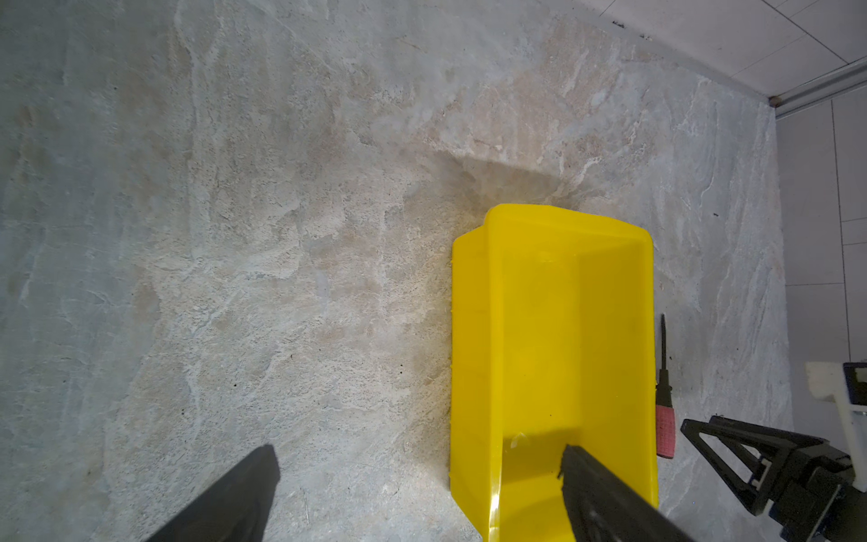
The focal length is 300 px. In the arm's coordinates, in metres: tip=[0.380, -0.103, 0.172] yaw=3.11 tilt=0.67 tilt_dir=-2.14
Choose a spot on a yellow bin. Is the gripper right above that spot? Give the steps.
Yellow bin: pixel (552, 272)
Spot straight below the gripper: (342, 371)
Error right in the picture ≈ 0.218 m
Error up in the picture ≈ 0.084 m
Picture right, in the arm's axes = (cos(yaw), sin(yaw)) = (cos(3.11), sin(3.11)) = (-1.000, 0.032)
Picture up, in the arm's axes = (-sin(yaw), cos(yaw)) = (-0.032, -1.000)
Move = error right * picture right + error up * picture up = 0.218 * (-1.000, 0.032) + 0.084 * (-0.032, -1.000) = (-0.221, -0.077) m
Goal = tip + move = (0.380, -0.103) + (-0.221, -0.077) = (0.159, -0.180) m
Length of the move = sqrt((-0.221)^2 + (-0.077)^2) = 0.234 m
Lined up (within 0.02 m)? 0.234 >= 0.02, so no
